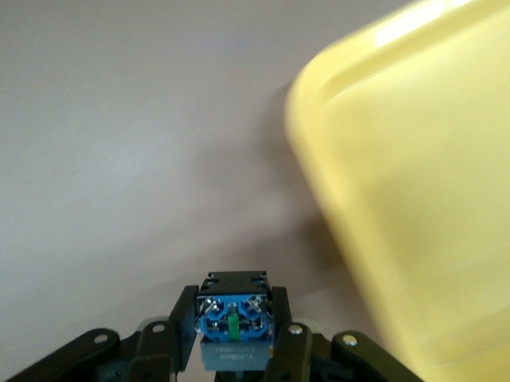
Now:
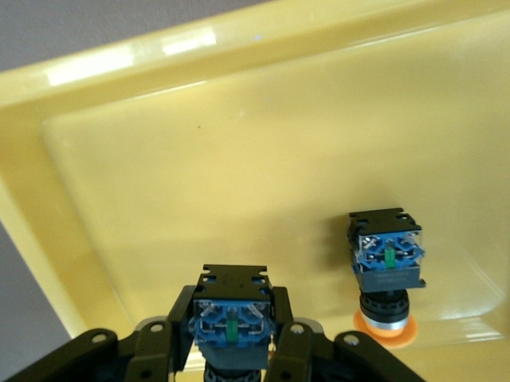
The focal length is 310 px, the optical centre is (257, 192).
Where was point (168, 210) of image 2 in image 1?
[448, 149]
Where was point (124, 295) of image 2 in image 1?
[409, 264]
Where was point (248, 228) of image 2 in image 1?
out of view
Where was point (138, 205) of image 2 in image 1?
[419, 153]
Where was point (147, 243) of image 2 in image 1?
[430, 193]
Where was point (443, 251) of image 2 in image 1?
out of view
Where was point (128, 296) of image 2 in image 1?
[413, 264]
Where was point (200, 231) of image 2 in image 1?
[481, 163]
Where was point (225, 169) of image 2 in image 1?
[498, 92]
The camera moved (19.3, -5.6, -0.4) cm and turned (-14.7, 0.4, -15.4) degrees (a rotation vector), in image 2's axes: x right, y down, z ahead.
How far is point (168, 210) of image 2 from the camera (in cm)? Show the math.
Match in image 1: (448, 149)
Lens distortion: small
Corrected for the turn = (448, 149) rotated by (14.7, -0.4, 15.4) degrees = (470, 121)
Shift in x = 470 − 168 = 302 px
Pixels from centre = 470 − 257 = 213 px
Depth = (focal length × move right − pixels from centre × move ahead) / shift = (310 × 19.3 − 213 × (-0.4)) / 302 = (5983 − (-85.2)) / 302 = 6068.2 / 302 = 20.1 cm
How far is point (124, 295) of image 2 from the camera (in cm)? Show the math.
Match in image 1: (409, 264)
Lens distortion: small
Corrected for the turn = (409, 264) rotated by (14.7, -0.4, 15.4) degrees = (387, 220)
Shift in x = 387 − 124 = 263 px
Pixels from centre = 387 − 257 = 130 px
Depth = (focal length × move right − pixels from centre × move ahead) / shift = (310 × 19.3 − 130 × (-0.4)) / 263 = (5983 − (-52)) / 263 = 6035 / 263 = 22.9 cm
